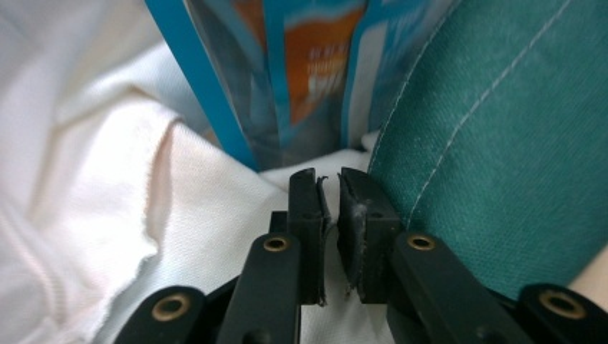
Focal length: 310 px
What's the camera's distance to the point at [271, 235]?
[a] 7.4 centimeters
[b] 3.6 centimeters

a

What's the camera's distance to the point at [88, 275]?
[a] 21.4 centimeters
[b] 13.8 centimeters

b

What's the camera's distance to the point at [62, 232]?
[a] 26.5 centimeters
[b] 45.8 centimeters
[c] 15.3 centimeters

c

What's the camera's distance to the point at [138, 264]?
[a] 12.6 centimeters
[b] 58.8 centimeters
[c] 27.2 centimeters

a

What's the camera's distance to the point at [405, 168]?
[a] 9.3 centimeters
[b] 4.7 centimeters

a

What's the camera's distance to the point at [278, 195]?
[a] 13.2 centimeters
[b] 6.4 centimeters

a

